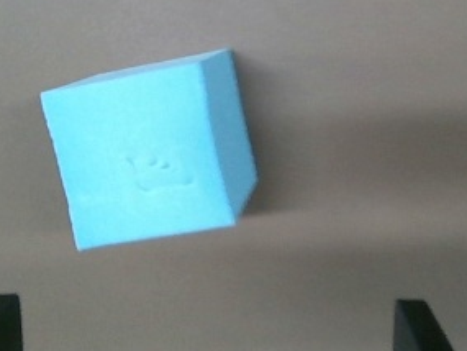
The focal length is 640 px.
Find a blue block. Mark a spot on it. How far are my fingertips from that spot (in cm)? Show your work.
Where the fingertips would meet: pixel (213, 312), depth ~ 16.4 cm
Blue block: pixel (154, 153), depth ~ 22.3 cm
Forward = object depth - fingertip depth = 22.3 - 16.4 = 5.9 cm
Right of the fingertips ~ -2.4 cm
Down from the fingertips ~ -3.4 cm
Straight-line distance = sqrt(forward**2 + right**2 + down**2) = sqrt(5.9**2 + (-2.4)**2 + (-3.4)**2) = 7.2 cm
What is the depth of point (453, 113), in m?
0.271
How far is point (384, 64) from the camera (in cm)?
27.2
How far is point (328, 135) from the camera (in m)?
0.279
